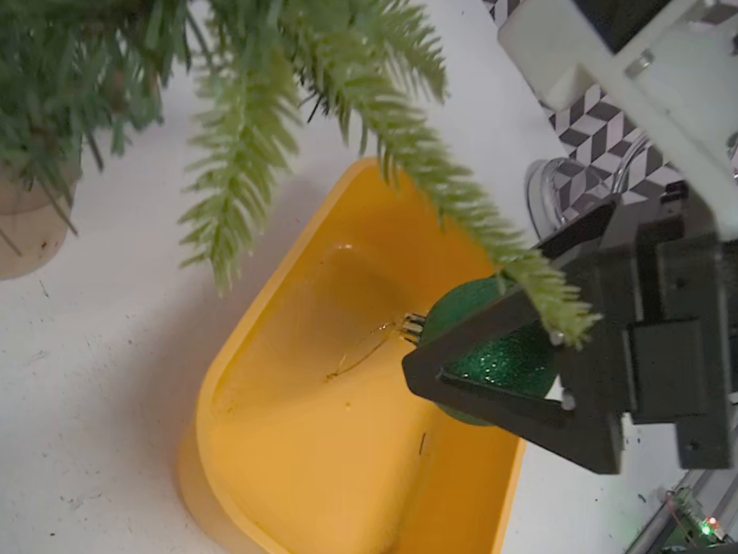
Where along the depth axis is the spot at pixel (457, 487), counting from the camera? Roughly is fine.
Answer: Depth: 33 centimeters.
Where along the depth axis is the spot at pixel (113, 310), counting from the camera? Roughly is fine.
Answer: Depth: 27 centimeters.
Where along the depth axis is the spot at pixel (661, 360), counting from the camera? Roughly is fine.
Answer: Depth: 17 centimeters.
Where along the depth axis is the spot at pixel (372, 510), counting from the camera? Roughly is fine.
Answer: Depth: 32 centimeters.
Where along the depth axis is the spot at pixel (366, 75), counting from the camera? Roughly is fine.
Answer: Depth: 13 centimeters.
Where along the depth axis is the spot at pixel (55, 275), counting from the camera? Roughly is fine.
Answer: Depth: 26 centimeters.
